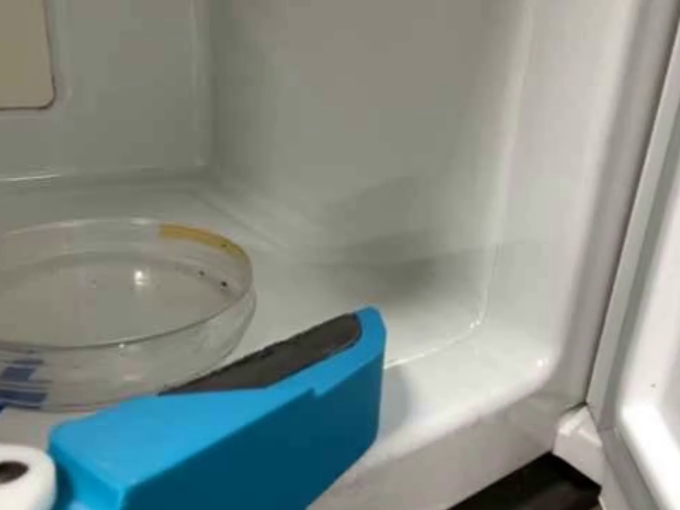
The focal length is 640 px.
From the viewpoint of this shot, is the surface at (125,78) under 0.4m away?
(1) No
(2) Yes
2
how far is the surface at (125,110) from the surface at (191,16) in real life
(1) 0.06m
(2) 0.03m
1
i need the depth for the surface at (170,6)
(1) 0.11m
(2) 0.51m
(3) 0.30m
(4) 0.18m
3
Can you tell if the surface at (159,157) is more than 0.7m away from the camera?
(1) No
(2) Yes
1
Less than 0.2m between the lens and the surface at (191,16)?
(1) No
(2) Yes
1
